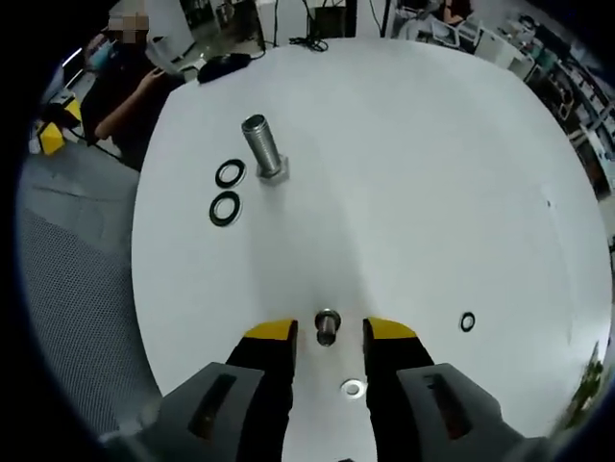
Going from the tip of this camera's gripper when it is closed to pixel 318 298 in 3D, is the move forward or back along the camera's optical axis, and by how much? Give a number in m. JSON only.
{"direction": "forward", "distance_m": 0.025}

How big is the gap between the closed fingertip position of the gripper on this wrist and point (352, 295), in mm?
27

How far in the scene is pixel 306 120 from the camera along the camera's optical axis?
21.0cm

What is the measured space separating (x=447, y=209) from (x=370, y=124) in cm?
12.4

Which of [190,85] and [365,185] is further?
[190,85]

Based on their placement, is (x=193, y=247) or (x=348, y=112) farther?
(x=348, y=112)

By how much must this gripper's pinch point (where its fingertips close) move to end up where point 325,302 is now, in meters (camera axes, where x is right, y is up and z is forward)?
(-0.009, -0.001, 0.023)

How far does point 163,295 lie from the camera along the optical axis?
156 mm

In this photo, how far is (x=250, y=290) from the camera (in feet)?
0.512

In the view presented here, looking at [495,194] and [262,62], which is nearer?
[495,194]

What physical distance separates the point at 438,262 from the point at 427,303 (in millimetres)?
37

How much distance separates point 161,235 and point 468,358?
34.1 centimetres

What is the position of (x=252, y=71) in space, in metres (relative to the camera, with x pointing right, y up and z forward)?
(-0.124, 0.280, 0.264)

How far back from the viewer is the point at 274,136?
0.670 ft

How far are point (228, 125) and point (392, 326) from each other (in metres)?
0.272

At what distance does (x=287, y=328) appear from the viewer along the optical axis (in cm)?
9.3

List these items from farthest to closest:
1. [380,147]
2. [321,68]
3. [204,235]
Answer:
[321,68], [380,147], [204,235]

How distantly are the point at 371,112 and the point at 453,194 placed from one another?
134mm

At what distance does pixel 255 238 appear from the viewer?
0.556 ft

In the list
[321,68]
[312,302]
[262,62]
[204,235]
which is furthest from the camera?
[262,62]

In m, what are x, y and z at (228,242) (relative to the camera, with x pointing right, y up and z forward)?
(-0.084, -0.011, 0.170)

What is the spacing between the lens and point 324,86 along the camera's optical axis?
232 millimetres

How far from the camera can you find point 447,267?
15.4cm

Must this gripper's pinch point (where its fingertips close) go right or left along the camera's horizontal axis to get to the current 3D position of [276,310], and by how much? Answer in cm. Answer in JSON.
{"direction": "left", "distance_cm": 4.8}

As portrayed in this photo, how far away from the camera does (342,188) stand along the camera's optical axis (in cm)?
18.0

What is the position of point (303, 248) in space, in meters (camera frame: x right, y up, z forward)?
(-0.015, -0.015, 0.165)

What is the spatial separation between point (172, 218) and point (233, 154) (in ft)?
0.326
